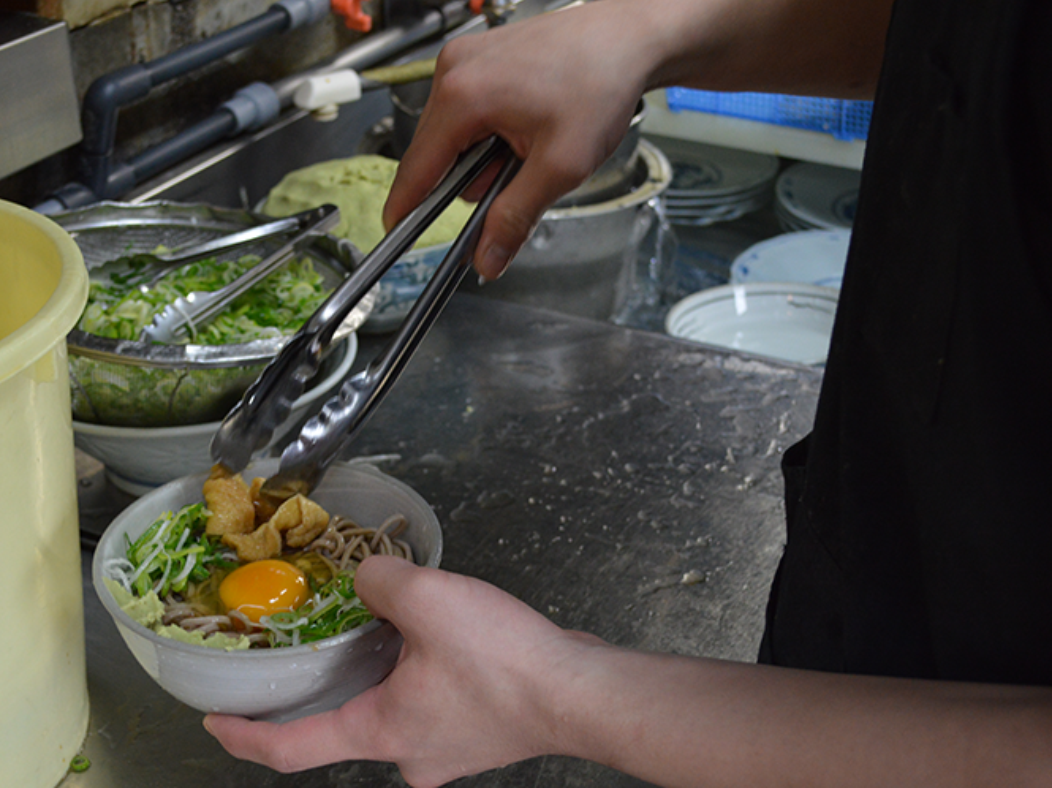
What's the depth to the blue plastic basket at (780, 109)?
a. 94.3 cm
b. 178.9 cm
b. 178.9 cm
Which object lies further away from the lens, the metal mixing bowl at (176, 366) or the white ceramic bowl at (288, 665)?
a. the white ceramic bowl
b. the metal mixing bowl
b. the metal mixing bowl
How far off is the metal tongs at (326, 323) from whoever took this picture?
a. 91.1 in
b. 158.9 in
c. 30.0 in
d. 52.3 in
c. 30.0 in
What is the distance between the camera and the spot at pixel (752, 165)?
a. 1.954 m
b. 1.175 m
a. 1.954 m
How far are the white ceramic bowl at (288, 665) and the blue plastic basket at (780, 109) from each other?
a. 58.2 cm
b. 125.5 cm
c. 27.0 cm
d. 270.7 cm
b. 125.5 cm
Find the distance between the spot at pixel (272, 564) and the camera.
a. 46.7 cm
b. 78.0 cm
b. 78.0 cm
